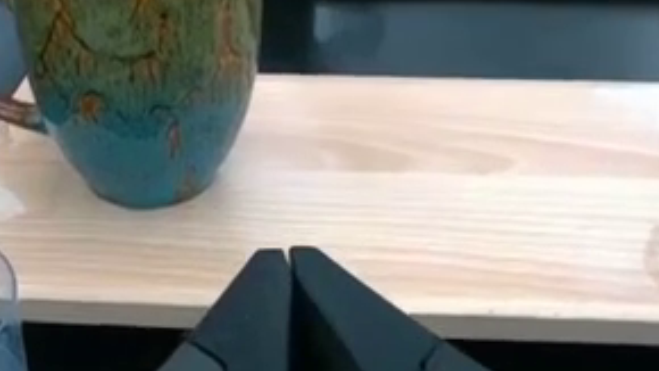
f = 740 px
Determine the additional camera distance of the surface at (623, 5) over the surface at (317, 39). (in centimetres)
9.8 centimetres.
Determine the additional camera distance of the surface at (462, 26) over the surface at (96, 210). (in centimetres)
31.5 centimetres.
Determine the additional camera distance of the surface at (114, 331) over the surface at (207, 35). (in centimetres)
4.5 centimetres.
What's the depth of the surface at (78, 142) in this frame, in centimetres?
28.2 centimetres.
